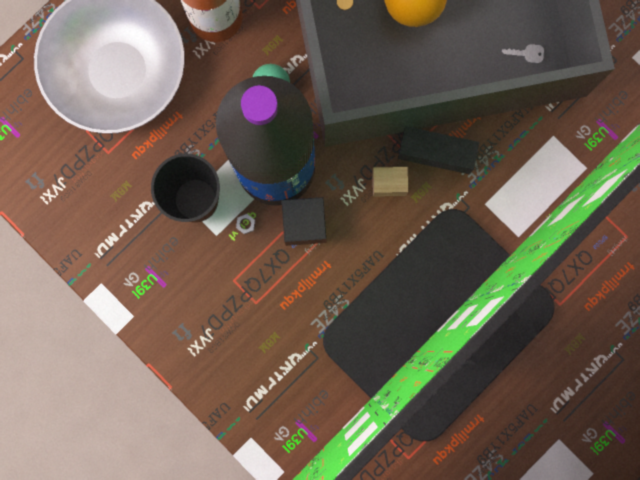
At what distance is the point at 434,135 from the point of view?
117.7 centimetres

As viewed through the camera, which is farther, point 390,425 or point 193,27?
point 193,27

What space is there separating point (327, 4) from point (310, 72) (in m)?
0.083

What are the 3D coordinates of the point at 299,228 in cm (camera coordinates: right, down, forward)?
(-2.2, -1.2, 115.5)

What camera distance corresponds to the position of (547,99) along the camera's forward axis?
118.6cm

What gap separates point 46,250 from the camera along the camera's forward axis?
120.0 centimetres

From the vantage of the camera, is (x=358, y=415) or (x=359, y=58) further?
(x=359, y=58)

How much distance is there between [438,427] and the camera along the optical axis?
3.832 ft

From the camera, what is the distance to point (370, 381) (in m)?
1.173

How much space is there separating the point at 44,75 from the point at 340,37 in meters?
0.331

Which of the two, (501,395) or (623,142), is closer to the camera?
(623,142)

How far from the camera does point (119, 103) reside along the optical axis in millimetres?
1212

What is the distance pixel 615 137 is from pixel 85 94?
0.597m

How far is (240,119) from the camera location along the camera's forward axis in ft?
3.051

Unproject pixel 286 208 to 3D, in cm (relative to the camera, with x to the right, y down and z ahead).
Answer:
(-3.6, -3.4, 115.8)

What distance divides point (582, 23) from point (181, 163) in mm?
449

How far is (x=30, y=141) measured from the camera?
1213 mm
